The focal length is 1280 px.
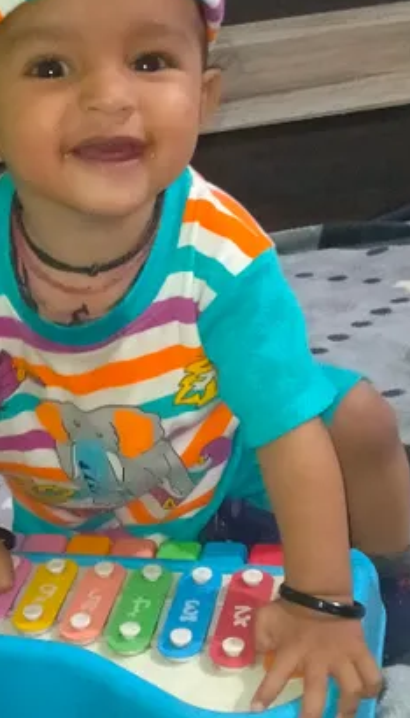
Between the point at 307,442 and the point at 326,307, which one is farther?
the point at 326,307

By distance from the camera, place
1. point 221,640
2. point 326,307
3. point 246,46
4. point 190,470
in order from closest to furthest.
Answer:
point 221,640, point 190,470, point 326,307, point 246,46

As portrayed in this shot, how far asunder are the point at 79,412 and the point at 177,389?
2.5 inches

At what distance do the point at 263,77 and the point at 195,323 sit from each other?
4.27ft

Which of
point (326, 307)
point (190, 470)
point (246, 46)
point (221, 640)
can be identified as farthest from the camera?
point (246, 46)

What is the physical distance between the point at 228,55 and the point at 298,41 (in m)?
0.12

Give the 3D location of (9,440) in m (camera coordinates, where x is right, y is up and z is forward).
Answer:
(-0.13, -0.05, 0.85)

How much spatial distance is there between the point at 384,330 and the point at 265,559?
712 millimetres

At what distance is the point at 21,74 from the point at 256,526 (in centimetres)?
38

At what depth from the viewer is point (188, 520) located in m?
0.89

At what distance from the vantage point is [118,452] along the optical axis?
82cm

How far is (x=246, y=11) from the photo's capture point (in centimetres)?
201

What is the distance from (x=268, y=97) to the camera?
2.03m

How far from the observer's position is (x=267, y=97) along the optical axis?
2026mm

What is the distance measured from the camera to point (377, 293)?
1648mm

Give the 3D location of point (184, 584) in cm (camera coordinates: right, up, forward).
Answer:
(-1, -13, 76)

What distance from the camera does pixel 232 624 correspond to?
727 mm

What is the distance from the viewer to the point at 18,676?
0.73 m

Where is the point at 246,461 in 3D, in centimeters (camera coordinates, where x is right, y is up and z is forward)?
(3, -7, 90)

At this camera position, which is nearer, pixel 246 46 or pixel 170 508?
pixel 170 508

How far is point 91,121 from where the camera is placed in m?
0.68

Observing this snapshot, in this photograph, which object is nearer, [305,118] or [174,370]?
[174,370]

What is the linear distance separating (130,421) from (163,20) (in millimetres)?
249
